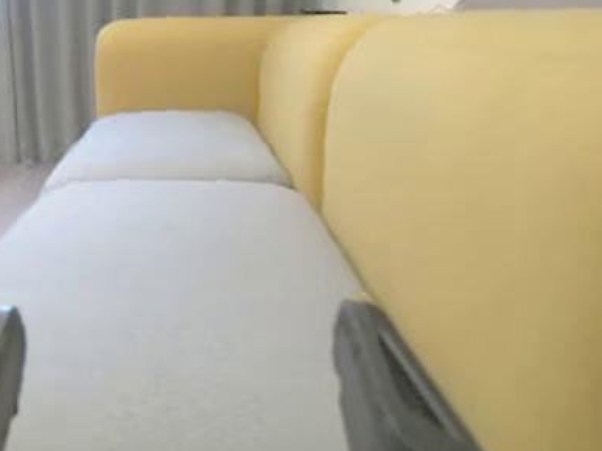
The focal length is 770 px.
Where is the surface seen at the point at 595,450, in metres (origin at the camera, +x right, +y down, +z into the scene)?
(0.196, 0.153, 0.549)

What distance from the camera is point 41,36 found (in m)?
3.396

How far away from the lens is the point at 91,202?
52.26 inches

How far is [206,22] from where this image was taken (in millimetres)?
2732

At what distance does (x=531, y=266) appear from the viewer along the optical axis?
62.3cm

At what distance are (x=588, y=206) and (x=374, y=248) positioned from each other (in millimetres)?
541

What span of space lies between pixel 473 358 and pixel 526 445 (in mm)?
115

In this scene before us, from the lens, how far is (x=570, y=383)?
565 mm

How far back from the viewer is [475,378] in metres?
0.699

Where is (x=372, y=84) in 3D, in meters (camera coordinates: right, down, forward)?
(0.104, -0.214, 1.227)

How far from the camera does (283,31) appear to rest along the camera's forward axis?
7.784 feet

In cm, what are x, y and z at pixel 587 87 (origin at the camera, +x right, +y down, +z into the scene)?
(20.5, -9.9, 60.8)

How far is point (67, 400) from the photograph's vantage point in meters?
0.629

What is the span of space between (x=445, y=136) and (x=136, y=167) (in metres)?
0.981

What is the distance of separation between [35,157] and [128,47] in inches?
42.53

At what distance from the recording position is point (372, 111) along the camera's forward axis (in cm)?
119.3
